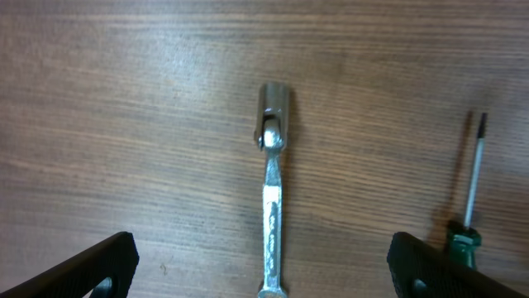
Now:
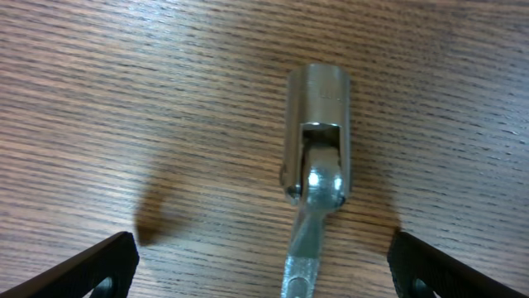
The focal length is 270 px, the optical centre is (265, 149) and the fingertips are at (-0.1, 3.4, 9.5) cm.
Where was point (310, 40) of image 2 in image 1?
[270, 72]
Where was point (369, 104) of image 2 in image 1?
[304, 104]
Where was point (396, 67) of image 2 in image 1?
[316, 83]
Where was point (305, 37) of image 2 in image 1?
[267, 71]
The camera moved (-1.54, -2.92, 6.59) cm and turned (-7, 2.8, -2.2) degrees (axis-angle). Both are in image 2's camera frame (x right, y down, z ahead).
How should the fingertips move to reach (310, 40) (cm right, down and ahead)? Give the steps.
Same point in image 1: (270, 72)
Lens distortion: small
Corrected for the turn = (270, 72) rotated by (7, -2.8, 2.2) degrees = (260, 35)
Parallax in x = 260 − 310 = -50 px
Pixels from centre = 260 − 265 = -5 px
Depth = (focal length × move right − pixels from centre × move ahead) / parallax = (270 × (-1.54) − (-5) × 6.59) / (-50) = (-415.8 − (-32.95)) / (-50) = -382.85 / (-50) = 7.7 cm
Right of the camera = (x − centre x) × depth / focal length = (310 − 265) × 7.7 / 270 = 1.3 cm
Down from the camera = (y − centre y) × depth / focal length = (40 − 149) × 7.7 / 270 = -3.1 cm
Offset = (right, down, depth) − fingertips = (1.3, -3.1, 7.7) − (-0.1, 3.4, 9.5) = (1.4, -6.5, -1.8) cm
If I closed now, would that point be between the fingertips? no
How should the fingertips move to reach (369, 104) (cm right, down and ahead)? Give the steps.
Same point in image 1: (304, 104)
Lens distortion: small
Corrected for the turn = (304, 104) rotated by (7, -2.8, 2.2) degrees = (294, 71)
Parallax in x = 294 − 369 = -75 px
Pixels from centre = 294 − 265 = 29 px
Depth = (focal length × move right − pixels from centre × move ahead) / parallax = (270 × (-1.54) − 29 × 6.59) / (-75) = (-415.8 − 191.11) / (-75) = -606.91 / (-75) = 8.1 cm
Right of the camera = (x − centre x) × depth / focal length = (369 − 265) × 8.1 / 270 = 3.1 cm
Down from the camera = (y − centre y) × depth / focal length = (104 − 149) × 8.1 / 270 = -1.4 cm
Offset = (right, down, depth) − fingertips = (3.1, -1.4, 8.1) − (-0.1, 3.4, 9.5) = (3.2, -4.8, -1.4) cm
If I closed now, would that point be between the fingertips? no
